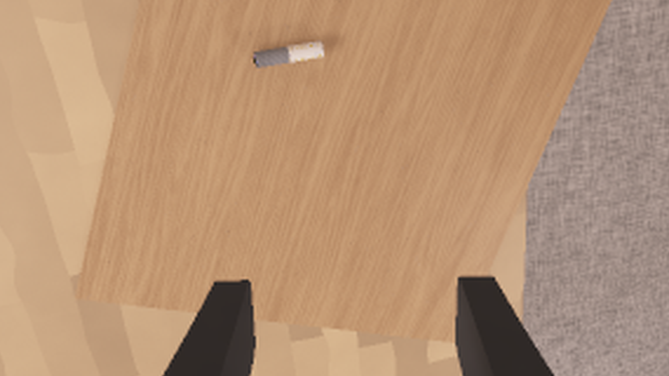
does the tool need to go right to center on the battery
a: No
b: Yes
a
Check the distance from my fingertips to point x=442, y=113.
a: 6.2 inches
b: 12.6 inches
b
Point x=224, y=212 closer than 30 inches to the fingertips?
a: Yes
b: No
a
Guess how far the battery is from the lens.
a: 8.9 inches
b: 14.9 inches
b
